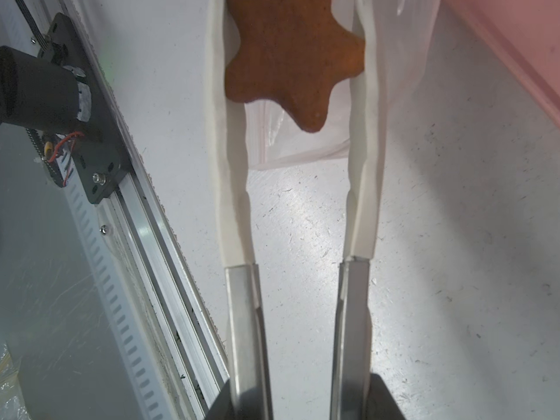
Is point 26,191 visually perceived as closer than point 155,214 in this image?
No

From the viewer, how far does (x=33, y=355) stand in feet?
1.188

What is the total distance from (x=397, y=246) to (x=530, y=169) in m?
0.069

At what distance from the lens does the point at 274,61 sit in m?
0.094

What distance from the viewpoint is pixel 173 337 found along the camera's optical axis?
25.2cm

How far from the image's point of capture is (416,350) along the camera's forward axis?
16.3 cm

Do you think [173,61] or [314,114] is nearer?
[314,114]

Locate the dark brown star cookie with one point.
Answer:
(291, 44)

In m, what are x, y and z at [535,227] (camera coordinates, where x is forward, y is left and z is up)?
(0.140, -0.122, -0.008)

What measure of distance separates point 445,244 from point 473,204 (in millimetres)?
24

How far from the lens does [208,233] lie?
0.236m

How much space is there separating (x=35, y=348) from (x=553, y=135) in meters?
0.524

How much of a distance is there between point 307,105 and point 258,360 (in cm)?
6.9

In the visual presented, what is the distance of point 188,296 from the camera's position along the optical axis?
245mm

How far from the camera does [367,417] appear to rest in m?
0.063

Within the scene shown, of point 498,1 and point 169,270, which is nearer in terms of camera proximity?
point 498,1

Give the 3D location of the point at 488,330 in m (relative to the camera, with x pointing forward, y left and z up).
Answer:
(0.148, -0.107, -0.058)

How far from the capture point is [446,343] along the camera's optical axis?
0.156 meters
